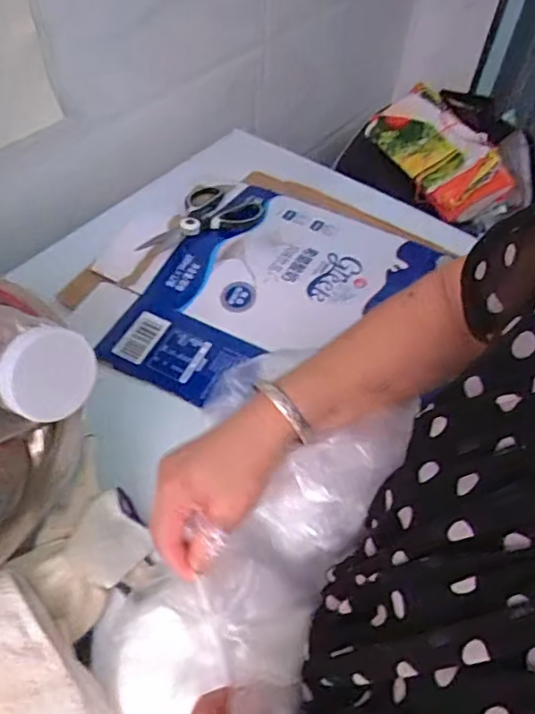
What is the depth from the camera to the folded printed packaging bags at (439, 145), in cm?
107.6
